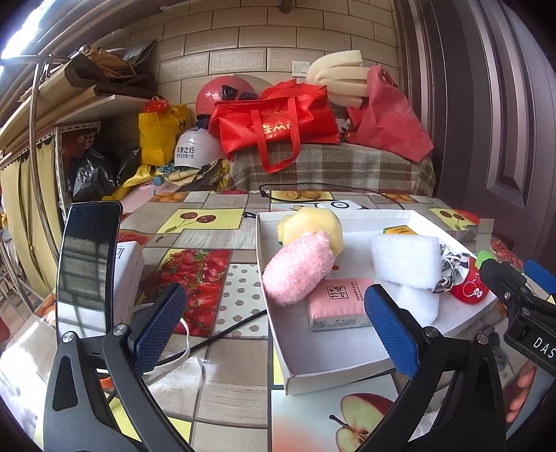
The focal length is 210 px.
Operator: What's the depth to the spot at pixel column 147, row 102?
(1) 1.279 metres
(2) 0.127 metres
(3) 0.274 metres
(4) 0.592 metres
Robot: 4
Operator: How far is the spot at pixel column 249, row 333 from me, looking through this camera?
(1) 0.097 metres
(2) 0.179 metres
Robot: 2
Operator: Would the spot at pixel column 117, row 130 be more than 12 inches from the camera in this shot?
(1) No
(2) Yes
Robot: 2
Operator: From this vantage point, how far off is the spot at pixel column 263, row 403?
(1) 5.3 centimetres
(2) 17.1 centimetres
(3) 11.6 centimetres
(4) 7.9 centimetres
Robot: 3
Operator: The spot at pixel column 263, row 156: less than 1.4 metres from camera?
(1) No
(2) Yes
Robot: 2
